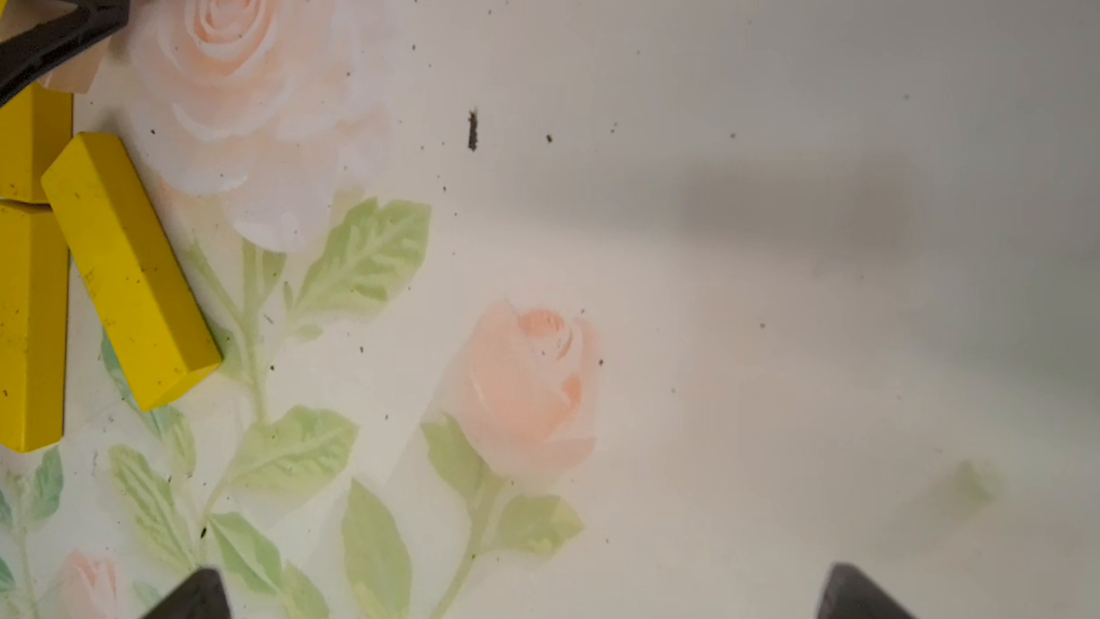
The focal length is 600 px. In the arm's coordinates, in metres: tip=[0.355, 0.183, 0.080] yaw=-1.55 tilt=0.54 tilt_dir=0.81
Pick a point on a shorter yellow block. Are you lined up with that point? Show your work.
Shorter yellow block: pixel (152, 317)
Where the gripper would land: (632, 424)
Gap right in the image ≈ -0.163 m
Gap up in the image ≈ 0.016 m
Image right, in the arm's axes = (cos(yaw), sin(yaw)) = (cos(-1.55), sin(-1.55)) = (0.021, -1.000)
Image up, in the arm's axes = (-sin(yaw), cos(yaw)) = (1.000, 0.021)
Move = gap right × image right + gap up × image up = -0.163 × (0.021, -1.000) + 0.016 × (1.000, 0.021) = (0.013, 0.163) m
Goal = tip + move = (0.355, 0.183) + (0.013, 0.163) = (0.368, 0.346) m
Length of the move = √(0.013² + 0.163²) = 0.164 m
Lined up (within 0.02 m)? 0.164 ≥ 0.02, so no
